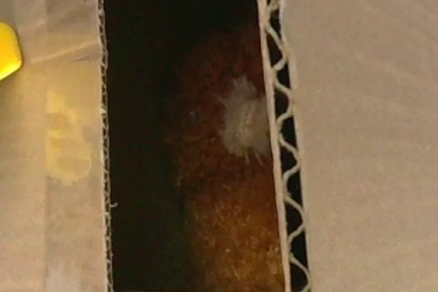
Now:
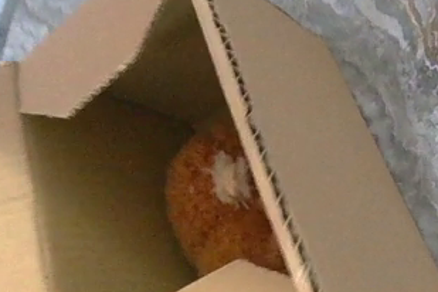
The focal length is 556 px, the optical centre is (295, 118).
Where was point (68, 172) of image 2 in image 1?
hidden
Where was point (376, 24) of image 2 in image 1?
out of view
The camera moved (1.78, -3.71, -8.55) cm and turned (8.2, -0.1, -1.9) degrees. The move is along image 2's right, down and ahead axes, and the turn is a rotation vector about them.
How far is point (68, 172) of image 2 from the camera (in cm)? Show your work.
Same point in image 1: hidden, so can't triangulate
Depth ≈ 31.6 cm
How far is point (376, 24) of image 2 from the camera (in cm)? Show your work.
Same point in image 1: out of view, so can't triangulate
Depth ≈ 39.2 cm
